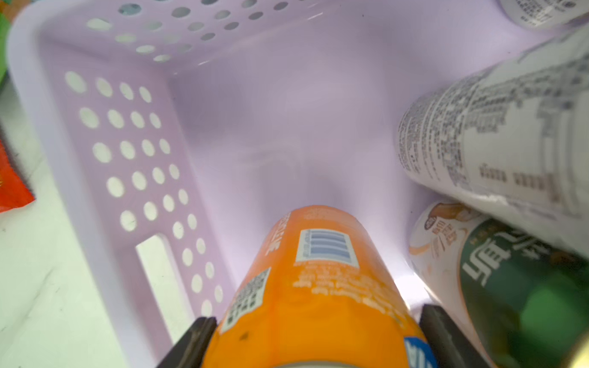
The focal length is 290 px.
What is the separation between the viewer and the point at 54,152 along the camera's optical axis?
0.354 ft

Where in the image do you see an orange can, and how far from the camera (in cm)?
[313, 261], 8.5 cm

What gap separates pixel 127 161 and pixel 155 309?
0.063 meters

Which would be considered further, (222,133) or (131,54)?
(222,133)

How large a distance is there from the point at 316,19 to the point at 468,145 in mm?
116

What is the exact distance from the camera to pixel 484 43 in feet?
0.527

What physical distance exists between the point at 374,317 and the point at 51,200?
22.8cm

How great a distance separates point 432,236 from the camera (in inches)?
6.19

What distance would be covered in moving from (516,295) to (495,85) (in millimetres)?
63

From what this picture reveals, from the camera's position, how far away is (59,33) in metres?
0.108

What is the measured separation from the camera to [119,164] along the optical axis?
12.9 cm

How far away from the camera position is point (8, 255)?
0.209 m

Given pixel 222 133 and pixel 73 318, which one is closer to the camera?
pixel 222 133

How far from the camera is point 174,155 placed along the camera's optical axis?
172mm

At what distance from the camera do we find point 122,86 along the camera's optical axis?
142 mm

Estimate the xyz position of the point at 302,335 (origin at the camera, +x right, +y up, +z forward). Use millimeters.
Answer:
(2, -30, 63)

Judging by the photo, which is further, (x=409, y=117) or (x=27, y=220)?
(x=27, y=220)

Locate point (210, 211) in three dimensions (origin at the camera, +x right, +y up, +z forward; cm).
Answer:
(-5.5, -1.6, 19.1)
